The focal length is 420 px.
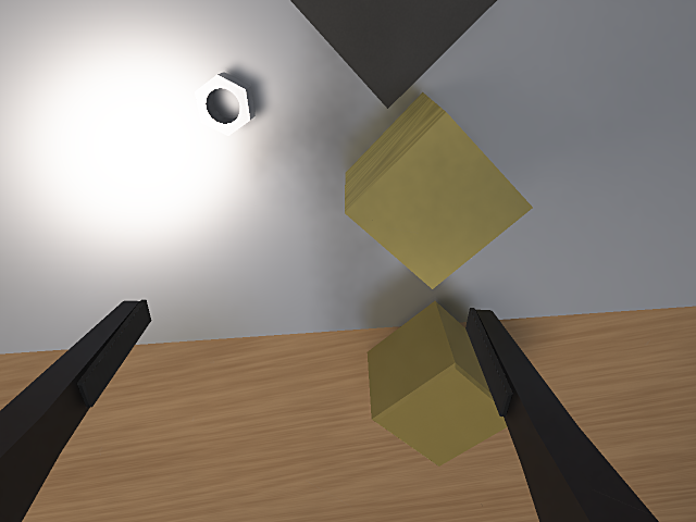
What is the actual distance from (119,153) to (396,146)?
0.389 feet

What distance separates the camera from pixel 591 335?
8.94 inches

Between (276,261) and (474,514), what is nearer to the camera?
(276,261)

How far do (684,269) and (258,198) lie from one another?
209mm

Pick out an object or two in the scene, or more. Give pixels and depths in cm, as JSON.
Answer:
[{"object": "cube", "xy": [430, 194], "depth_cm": 13.9}]

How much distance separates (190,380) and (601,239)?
0.230 metres

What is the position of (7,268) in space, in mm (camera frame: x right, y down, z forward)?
(-167, 3, 205)

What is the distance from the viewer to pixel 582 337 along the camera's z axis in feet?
0.747

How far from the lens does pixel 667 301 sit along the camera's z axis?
0.216 m

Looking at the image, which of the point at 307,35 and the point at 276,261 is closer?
the point at 307,35

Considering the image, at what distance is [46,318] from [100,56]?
0.139 meters

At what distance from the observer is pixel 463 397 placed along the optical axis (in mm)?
182

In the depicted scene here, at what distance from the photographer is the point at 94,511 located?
0.306m

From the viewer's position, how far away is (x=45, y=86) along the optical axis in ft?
0.540

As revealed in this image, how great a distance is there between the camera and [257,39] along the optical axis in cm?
15.7

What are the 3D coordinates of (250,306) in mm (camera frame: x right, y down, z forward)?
(-50, 23, 216)

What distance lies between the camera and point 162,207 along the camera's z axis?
0.189m

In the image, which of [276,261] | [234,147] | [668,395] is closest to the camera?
[234,147]
